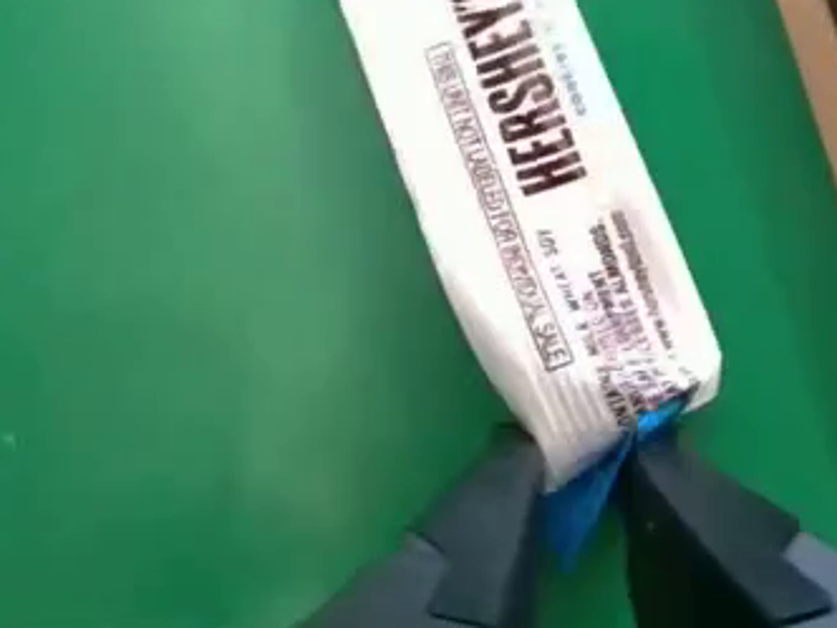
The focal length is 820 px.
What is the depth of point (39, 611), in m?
0.10
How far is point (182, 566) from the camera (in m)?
0.10
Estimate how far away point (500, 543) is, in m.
0.07
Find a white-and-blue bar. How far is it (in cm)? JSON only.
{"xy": [528, 180], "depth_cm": 9.6}
